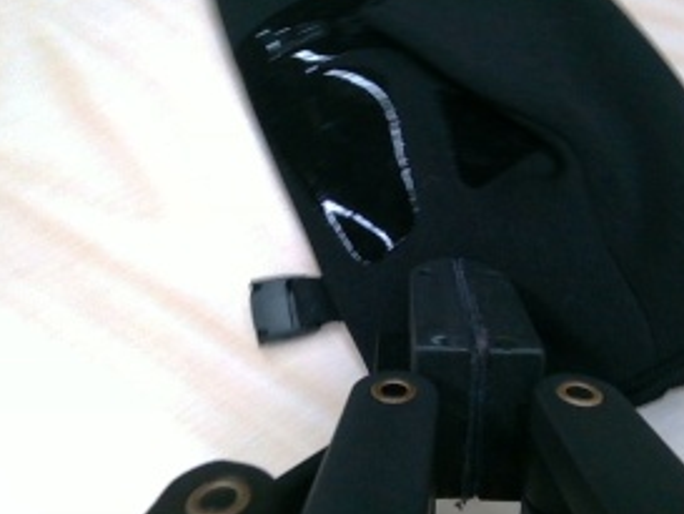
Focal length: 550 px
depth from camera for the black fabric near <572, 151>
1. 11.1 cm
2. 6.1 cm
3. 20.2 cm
1
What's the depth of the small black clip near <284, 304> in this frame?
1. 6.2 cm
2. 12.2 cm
2
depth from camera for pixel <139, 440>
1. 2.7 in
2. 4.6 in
2
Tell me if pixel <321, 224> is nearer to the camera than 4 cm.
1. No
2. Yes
1
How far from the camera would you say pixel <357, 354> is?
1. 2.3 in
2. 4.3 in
2
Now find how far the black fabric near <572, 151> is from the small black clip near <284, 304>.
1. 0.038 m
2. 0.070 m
2
